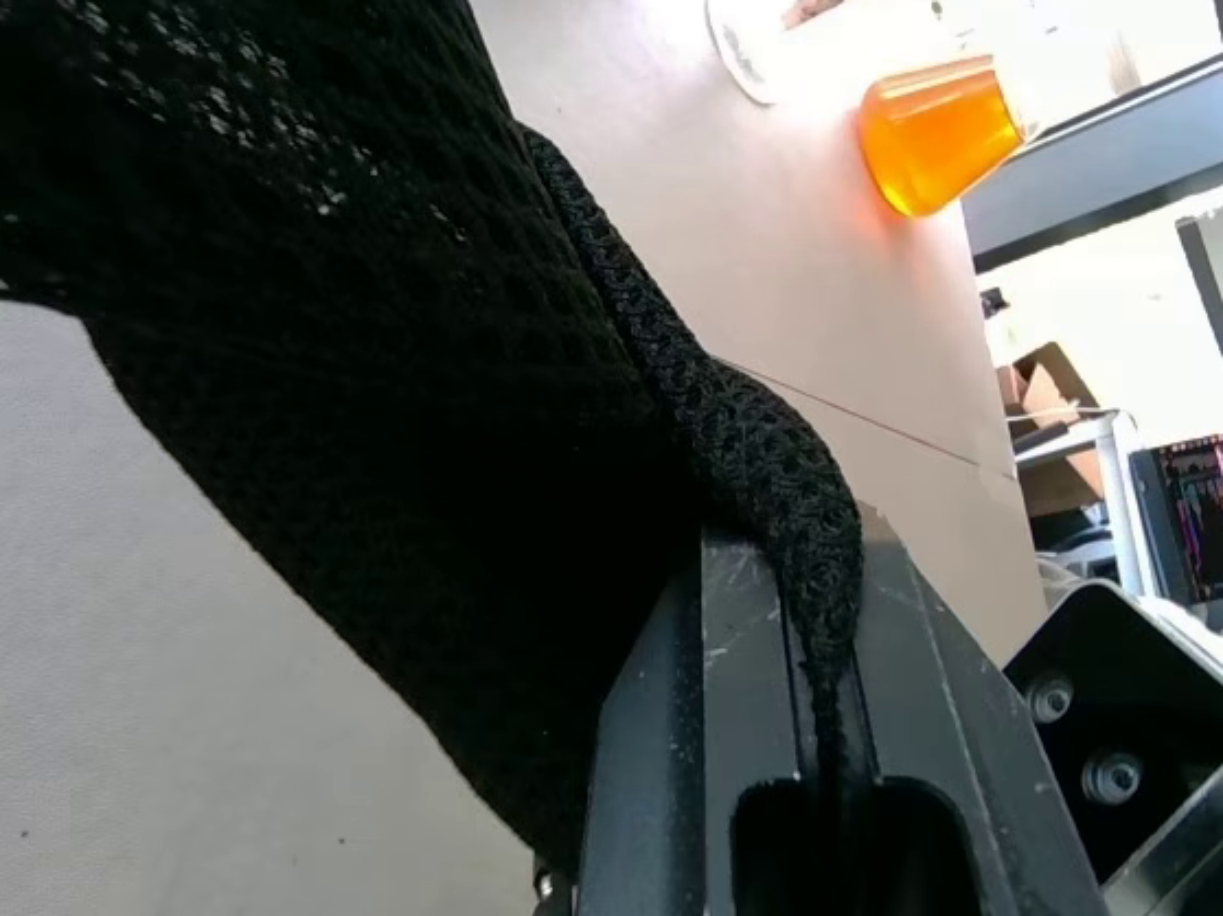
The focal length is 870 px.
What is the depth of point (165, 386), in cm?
8.1
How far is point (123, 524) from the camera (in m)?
0.16
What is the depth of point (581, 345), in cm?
7.8
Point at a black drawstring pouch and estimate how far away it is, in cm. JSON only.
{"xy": [373, 312], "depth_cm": 6.4}
